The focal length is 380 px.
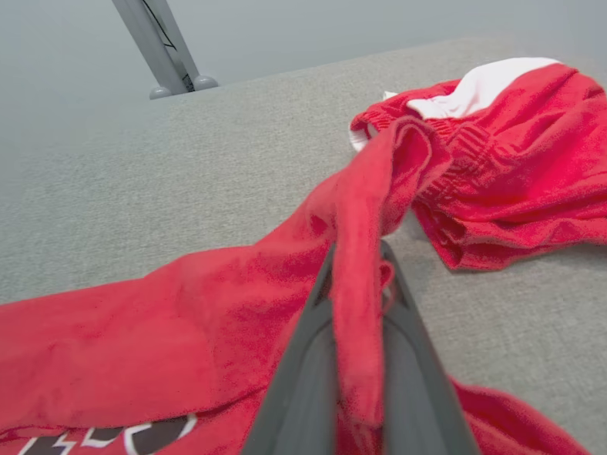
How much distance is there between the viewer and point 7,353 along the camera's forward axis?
0.187 meters

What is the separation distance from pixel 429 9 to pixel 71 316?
65.3 centimetres

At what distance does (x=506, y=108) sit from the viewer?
0.216 metres

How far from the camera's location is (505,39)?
35.2cm

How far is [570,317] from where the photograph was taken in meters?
0.159

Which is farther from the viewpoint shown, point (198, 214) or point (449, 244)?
point (198, 214)

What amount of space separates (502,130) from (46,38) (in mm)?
686

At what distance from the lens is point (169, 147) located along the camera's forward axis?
318 mm

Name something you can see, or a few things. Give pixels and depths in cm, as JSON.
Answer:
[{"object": "red cloth", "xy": [105, 341], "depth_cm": 18.3}]

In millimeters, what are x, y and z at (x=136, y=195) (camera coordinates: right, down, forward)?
(-112, -22, 280)

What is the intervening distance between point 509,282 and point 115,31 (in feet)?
2.200

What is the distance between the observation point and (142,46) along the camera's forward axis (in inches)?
25.05

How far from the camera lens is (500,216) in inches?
6.71

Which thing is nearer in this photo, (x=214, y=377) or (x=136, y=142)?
(x=214, y=377)

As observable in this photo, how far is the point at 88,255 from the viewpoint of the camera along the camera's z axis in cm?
24.9

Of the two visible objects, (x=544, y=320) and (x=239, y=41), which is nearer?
(x=544, y=320)

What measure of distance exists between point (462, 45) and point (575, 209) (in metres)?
0.259

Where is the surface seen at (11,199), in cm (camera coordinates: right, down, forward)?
(-21.6, -2.1, 31.4)
